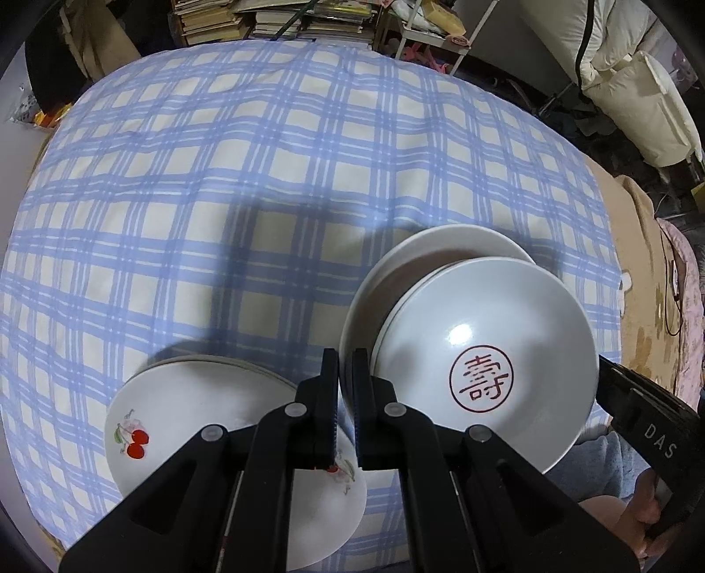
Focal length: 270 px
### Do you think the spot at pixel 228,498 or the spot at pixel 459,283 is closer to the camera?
the spot at pixel 228,498

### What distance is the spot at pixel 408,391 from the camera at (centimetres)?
13.1 cm

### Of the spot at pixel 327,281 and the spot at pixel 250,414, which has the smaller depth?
the spot at pixel 250,414

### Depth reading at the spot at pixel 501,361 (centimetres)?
13.4 cm

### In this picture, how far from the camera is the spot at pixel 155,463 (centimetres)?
13.2 cm

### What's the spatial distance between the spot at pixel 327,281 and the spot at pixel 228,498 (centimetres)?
14.5 cm

